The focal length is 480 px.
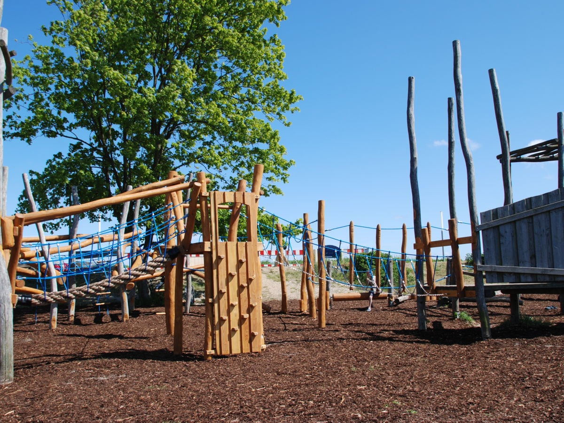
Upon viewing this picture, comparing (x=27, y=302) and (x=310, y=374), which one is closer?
(x=310, y=374)

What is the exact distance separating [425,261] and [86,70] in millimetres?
11161

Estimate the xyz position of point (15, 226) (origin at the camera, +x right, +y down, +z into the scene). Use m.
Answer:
(-3.39, 0.19, 6.08)

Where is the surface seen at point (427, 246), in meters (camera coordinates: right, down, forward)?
(2.70, 0.66, 8.84)

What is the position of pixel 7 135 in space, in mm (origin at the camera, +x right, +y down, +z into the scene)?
(-8520, -2358, 14828)

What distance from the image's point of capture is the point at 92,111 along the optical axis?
46.8 ft

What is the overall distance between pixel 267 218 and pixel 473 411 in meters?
11.3

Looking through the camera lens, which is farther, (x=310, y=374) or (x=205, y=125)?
(x=205, y=125)

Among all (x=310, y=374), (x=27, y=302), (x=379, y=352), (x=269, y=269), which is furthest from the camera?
(x=269, y=269)

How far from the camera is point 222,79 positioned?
16516mm

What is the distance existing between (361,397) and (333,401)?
11.5 inches

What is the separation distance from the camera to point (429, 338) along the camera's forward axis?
25.6 feet

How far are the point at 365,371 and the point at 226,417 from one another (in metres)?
2.13

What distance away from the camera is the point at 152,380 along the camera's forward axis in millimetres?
5484

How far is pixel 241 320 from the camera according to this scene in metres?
6.77

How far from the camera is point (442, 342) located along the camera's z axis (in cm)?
741

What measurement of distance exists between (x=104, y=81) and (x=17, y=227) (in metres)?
9.55

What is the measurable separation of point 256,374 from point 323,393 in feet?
3.71

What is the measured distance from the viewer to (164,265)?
8141mm

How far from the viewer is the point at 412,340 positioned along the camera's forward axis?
7.64 meters

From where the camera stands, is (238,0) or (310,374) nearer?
(310,374)

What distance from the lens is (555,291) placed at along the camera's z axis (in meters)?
8.64

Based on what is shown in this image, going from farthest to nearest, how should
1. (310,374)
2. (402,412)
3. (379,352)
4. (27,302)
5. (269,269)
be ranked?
(269,269), (27,302), (379,352), (310,374), (402,412)
